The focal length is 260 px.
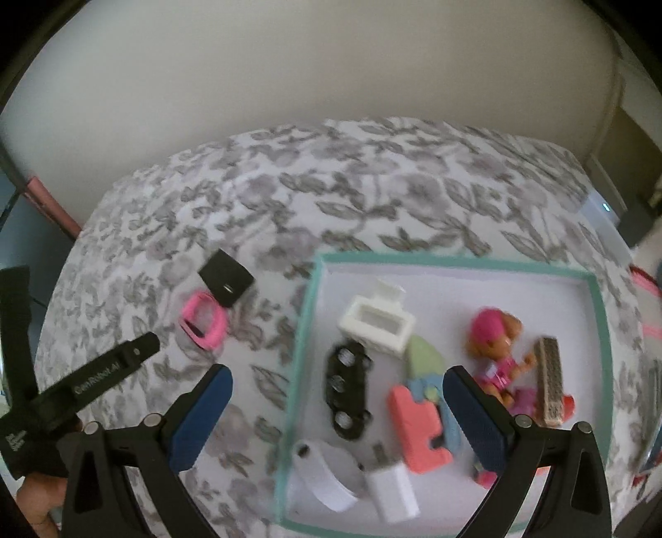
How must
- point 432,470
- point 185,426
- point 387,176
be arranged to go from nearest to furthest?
point 185,426, point 432,470, point 387,176

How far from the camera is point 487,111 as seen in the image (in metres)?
0.317

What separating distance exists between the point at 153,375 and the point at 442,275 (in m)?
0.332

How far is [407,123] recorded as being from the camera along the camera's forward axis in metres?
0.349

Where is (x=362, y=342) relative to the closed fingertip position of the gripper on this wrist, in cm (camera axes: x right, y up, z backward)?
(2.0, -0.3, -6.4)

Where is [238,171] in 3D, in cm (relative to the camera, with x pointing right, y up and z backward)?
(-15.9, 19.5, -36.2)

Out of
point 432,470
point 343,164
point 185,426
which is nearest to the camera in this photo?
point 185,426

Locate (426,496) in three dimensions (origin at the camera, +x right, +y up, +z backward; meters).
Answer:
(0.072, -0.162, -0.143)

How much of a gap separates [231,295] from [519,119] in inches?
22.10

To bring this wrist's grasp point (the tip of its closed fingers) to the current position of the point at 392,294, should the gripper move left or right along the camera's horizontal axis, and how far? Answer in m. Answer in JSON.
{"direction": "right", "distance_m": 0.042}

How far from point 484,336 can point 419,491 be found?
0.132 m

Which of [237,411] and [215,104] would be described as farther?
[215,104]

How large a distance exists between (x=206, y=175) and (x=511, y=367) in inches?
19.98

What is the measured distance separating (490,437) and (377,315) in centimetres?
13.9

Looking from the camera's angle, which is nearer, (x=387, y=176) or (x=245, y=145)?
(x=387, y=176)

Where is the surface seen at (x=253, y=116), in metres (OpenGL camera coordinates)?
(-0.170, 0.363, -0.415)

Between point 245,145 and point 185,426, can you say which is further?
point 245,145

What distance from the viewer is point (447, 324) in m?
0.203

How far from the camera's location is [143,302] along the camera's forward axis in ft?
0.925

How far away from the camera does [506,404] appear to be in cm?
14.2

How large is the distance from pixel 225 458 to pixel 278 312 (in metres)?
0.154

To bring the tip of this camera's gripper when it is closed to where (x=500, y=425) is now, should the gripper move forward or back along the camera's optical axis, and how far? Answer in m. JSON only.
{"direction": "back", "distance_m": 0.070}

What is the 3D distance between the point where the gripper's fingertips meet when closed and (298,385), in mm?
73

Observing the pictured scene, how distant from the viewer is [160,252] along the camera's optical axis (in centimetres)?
31.5

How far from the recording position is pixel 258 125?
43.3cm

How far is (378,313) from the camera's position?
7.72 inches

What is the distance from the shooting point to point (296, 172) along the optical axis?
329mm
